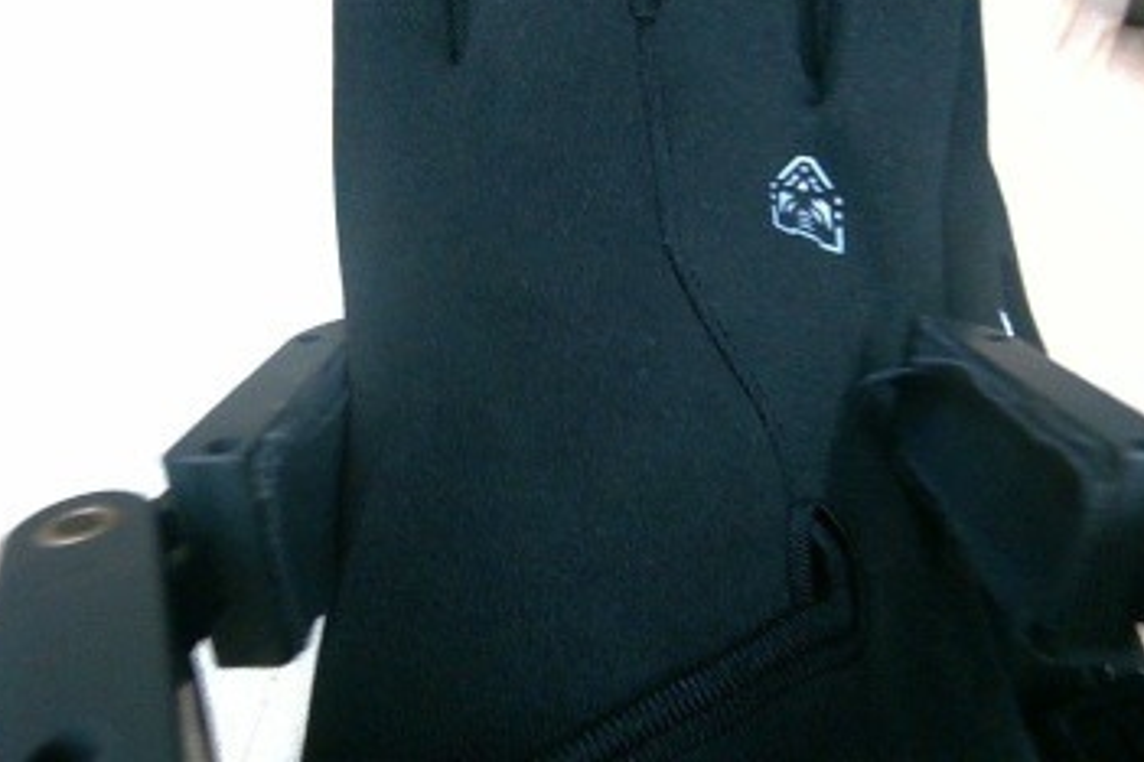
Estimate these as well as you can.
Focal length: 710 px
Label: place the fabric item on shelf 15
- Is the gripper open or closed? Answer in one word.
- Open
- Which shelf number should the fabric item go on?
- Shelf 15
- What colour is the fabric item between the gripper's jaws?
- Black
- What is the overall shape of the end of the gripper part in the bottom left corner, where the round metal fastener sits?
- Rounded
- How wide must the gripper open to fit around the item located at column 809, row 203, in millimetres? No need to be exact. Format: JSON
- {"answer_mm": 10}
